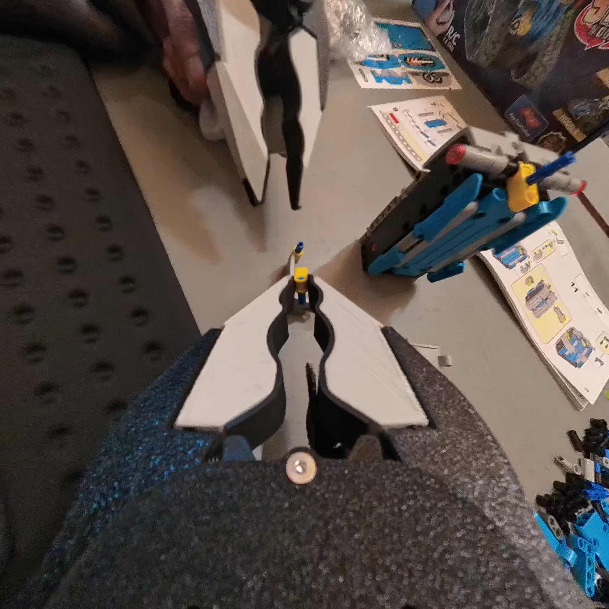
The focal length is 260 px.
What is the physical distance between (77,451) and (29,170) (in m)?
0.162

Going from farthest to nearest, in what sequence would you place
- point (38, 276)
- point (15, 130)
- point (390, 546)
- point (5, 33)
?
1. point (5, 33)
2. point (15, 130)
3. point (38, 276)
4. point (390, 546)

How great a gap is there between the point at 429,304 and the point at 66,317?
253 mm

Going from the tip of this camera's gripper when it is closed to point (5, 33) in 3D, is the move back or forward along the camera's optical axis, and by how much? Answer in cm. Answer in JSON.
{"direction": "forward", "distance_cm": 2.8}

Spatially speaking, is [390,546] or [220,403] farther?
[220,403]

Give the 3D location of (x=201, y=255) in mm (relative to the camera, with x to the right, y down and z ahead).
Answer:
(-74, -35, 185)

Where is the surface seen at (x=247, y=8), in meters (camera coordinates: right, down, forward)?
(-0.029, -0.150, 0.129)

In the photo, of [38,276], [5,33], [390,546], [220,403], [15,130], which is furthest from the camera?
[5,33]

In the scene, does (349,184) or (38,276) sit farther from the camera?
(349,184)

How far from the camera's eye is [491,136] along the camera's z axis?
123 mm

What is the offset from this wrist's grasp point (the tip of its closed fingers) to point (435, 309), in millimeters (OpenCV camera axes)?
(117, 19, 73)

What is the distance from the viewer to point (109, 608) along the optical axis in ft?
0.119

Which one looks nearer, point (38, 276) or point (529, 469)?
point (38, 276)

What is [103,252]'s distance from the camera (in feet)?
0.488

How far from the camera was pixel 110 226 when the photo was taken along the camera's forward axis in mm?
154

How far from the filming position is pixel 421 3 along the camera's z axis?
372mm

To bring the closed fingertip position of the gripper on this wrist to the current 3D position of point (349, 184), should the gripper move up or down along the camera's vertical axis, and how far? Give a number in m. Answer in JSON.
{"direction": "up", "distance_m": 0.099}

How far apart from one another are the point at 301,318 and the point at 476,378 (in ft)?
0.515

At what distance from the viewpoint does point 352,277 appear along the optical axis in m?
0.213

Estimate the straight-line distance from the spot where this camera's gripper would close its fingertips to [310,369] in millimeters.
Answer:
65

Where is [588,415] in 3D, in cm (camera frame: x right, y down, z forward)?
(25.8, 10.1, 23.2)

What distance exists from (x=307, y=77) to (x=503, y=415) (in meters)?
0.287

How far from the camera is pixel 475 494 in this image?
0.167 ft

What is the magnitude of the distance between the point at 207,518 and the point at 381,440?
0.130ft

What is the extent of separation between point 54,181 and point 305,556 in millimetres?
220

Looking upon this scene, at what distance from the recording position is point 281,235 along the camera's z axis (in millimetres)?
208

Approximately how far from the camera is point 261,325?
0.314 feet
